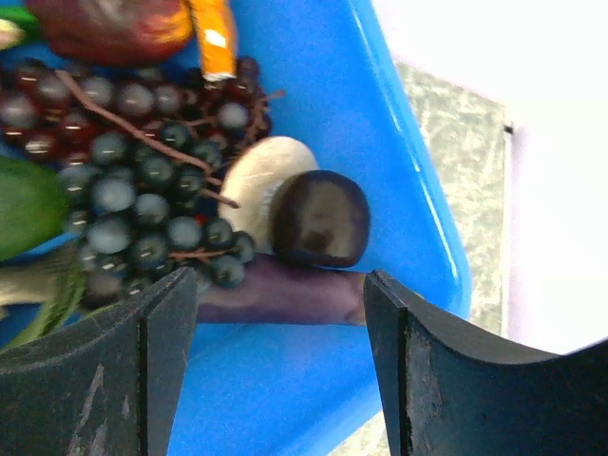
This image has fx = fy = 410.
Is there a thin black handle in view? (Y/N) N.
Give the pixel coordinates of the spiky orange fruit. Not in frame.
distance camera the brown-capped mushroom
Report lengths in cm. ~23.0 centimetres.
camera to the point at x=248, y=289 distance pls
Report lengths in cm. ~23.6 centimetres.
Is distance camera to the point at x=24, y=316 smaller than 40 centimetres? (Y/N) Y.
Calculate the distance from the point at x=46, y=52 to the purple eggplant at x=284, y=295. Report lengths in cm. ~19.5 centimetres.
